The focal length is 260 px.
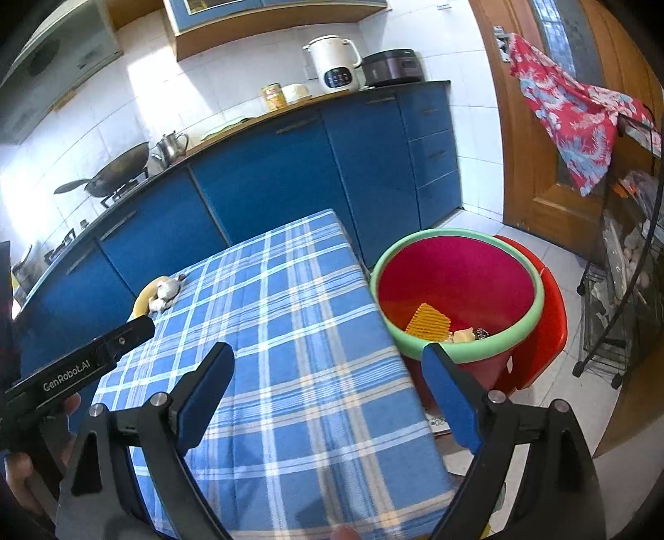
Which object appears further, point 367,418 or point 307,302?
point 307,302

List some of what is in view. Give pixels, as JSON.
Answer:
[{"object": "red stool", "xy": [548, 324]}]

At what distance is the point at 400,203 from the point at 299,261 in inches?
33.05

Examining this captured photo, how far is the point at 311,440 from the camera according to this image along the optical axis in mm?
189

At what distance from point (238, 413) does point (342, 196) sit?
0.847 metres

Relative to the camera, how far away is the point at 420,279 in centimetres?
43.2

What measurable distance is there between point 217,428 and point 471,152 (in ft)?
4.863

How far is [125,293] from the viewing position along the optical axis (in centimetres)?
64.4

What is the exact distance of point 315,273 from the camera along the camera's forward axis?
0.377m

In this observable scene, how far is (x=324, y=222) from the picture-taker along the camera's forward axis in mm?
505

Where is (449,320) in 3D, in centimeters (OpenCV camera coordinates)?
(23.9, 9.2, 46.7)

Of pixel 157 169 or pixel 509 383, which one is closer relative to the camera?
pixel 509 383

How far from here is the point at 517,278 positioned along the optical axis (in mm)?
309

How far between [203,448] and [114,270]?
71.4cm

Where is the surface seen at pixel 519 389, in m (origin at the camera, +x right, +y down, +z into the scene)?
(0.318, 0.191, 0.309)

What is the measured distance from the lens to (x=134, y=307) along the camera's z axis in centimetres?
43.8

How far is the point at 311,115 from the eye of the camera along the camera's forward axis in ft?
2.410

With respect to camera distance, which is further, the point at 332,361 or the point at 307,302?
the point at 307,302
